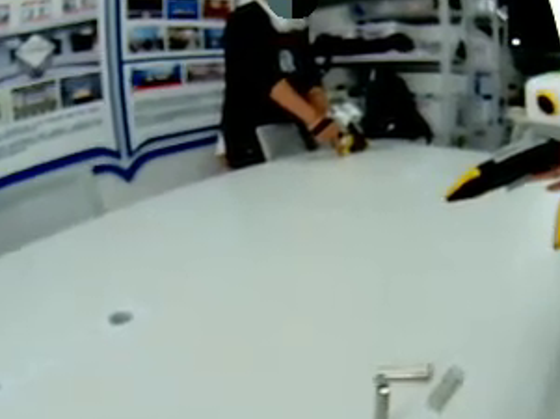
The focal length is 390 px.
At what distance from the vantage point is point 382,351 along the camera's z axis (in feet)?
1.32

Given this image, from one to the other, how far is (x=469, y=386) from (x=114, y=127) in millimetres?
2296

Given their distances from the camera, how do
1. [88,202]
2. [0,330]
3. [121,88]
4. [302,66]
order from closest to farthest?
1. [0,330]
2. [88,202]
3. [302,66]
4. [121,88]

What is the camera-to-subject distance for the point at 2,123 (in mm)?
1654

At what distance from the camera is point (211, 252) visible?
2.351 ft

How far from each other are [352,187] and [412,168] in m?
0.32

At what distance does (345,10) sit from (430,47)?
1.36m

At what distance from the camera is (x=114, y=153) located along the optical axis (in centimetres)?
220.8

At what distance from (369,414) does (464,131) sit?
2.99m

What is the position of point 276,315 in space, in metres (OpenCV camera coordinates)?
(-0.006, 0.136, 0.495)

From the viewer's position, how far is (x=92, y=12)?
6.233 feet

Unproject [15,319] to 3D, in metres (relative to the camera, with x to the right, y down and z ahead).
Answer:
(-0.446, 0.161, 0.531)

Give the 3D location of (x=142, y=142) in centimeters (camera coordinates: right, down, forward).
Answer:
(-85.9, -43.3, 234.4)

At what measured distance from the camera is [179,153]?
8.432 ft

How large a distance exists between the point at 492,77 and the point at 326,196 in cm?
286.2

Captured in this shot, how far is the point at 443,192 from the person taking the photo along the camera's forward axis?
3.220 ft

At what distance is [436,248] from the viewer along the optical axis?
654 millimetres

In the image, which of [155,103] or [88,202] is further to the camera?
[155,103]

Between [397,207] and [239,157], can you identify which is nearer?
[397,207]

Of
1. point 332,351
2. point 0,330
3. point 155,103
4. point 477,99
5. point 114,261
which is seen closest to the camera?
point 332,351

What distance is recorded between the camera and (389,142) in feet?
6.21

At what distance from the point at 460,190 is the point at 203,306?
366 millimetres
